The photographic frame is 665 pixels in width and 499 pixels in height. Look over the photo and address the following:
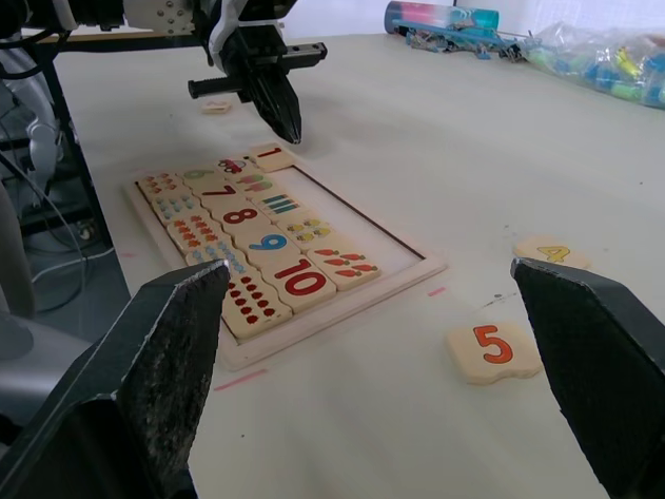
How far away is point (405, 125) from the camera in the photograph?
16.35 inches

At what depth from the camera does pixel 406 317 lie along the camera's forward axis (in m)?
0.197

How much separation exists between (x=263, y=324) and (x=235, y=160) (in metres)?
0.185

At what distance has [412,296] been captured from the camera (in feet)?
0.682

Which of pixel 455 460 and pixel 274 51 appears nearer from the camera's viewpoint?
pixel 455 460

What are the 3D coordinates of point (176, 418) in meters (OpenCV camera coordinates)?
(-0.026, 0.029, 0.069)

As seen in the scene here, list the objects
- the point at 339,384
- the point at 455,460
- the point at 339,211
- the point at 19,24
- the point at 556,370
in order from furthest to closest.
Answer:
the point at 19,24, the point at 339,211, the point at 339,384, the point at 455,460, the point at 556,370

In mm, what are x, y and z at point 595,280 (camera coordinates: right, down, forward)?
(50, 6, 77)

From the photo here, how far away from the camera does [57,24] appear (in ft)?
1.107

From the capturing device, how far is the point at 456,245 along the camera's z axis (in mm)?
246

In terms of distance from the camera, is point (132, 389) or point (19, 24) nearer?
point (132, 389)

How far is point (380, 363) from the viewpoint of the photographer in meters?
0.174

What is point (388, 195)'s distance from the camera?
0.295m

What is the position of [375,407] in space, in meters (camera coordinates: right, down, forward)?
(0.016, 0.060, 0.157)

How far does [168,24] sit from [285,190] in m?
0.218

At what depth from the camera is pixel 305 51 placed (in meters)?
0.356

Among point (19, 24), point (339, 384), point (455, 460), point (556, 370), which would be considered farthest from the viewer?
point (19, 24)

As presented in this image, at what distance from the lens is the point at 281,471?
0.137 m

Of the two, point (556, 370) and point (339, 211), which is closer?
point (556, 370)

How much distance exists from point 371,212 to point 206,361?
0.659ft

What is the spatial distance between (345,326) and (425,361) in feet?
0.127

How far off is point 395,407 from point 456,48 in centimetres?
77.5

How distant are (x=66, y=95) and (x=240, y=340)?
470 millimetres
